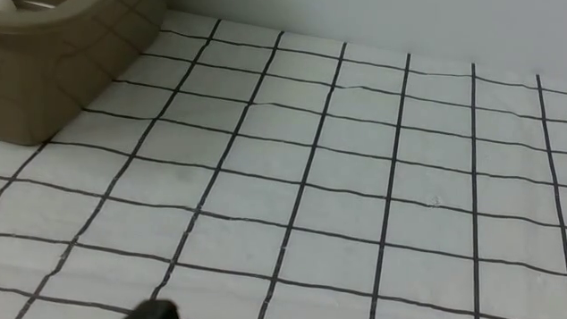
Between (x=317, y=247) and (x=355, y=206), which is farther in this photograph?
(x=355, y=206)

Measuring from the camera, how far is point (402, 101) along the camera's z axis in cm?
53.3

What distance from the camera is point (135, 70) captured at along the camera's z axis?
53.9cm

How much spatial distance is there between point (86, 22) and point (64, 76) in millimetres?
31

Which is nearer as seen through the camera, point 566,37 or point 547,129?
point 547,129

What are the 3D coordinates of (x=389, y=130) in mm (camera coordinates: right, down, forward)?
(66, -18, 501)

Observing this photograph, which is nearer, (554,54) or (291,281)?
(291,281)

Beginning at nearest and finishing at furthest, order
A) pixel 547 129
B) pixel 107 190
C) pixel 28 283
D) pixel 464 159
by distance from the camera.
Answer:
1. pixel 28 283
2. pixel 107 190
3. pixel 464 159
4. pixel 547 129

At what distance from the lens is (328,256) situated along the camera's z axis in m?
0.397

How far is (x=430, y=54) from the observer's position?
594 mm

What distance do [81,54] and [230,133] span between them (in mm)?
94

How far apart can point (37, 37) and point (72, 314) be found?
0.136 m

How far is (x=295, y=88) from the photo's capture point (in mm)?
536

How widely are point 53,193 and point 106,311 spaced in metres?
0.091

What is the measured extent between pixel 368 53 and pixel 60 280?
0.986 feet

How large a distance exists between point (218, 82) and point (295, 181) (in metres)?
0.119

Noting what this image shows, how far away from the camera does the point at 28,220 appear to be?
1.324 feet

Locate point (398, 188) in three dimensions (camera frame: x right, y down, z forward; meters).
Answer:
(0.064, 0.017, 0.449)

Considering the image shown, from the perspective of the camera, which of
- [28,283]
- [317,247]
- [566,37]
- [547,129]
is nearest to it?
[28,283]

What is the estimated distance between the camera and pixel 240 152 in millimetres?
467

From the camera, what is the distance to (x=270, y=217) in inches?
16.48

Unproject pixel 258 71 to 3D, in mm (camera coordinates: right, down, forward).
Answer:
(-17, -60, 551)

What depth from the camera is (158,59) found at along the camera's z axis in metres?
0.554
